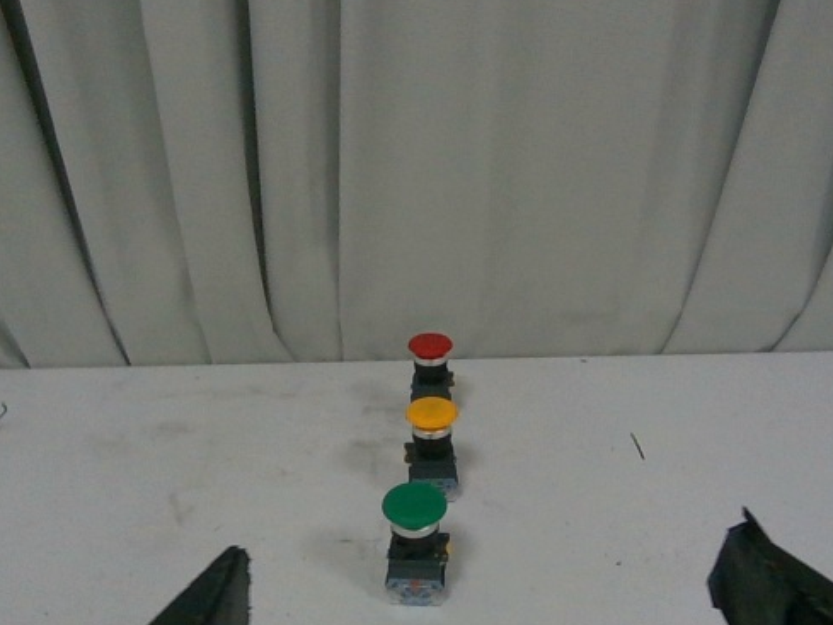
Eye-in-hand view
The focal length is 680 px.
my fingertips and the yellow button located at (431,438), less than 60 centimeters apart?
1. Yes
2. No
1
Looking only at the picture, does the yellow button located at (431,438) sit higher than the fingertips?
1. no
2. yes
2
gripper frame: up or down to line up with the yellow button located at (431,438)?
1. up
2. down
2
